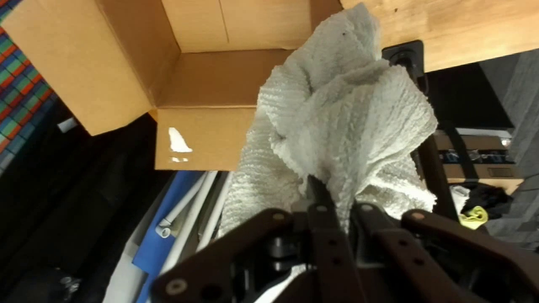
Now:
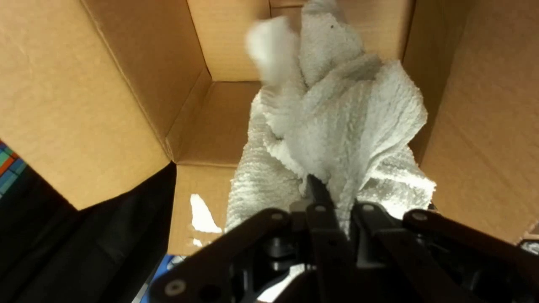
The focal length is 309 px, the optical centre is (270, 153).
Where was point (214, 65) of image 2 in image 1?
[182, 39]
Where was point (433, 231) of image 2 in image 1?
on the gripper
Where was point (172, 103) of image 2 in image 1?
[152, 65]
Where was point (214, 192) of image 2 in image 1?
[186, 125]
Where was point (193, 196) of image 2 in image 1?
[170, 128]
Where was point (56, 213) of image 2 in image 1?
[62, 166]
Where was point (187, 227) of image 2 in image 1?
[167, 150]
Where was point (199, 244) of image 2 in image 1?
[177, 160]
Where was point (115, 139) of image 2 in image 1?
[114, 85]
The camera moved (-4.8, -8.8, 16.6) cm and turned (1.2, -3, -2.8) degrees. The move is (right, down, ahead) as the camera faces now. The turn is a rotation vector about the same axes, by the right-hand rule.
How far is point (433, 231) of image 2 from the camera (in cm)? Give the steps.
Match in image 1: it moves with the camera, so can't triangulate
Depth ≈ 11.2 cm
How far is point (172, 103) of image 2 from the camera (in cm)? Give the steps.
Match in image 1: (152, 65)
Lens distortion: small
Without the rotation = (152, 65) rotated by (-1.2, 3, 2.8) degrees = (175, 68)
Parallax in y = 68 - 103 = -35 px
Pixels from centre = 68 - 153 = -85 px
Depth = (focal length × move down - pixels from centre × move ahead) / parallax = (309 × (-8.8) - (-85) × 16.6) / (-35) = (-2719.2 - (-1411)) / (-35) = -1308.2 / (-35) = 37.4 cm
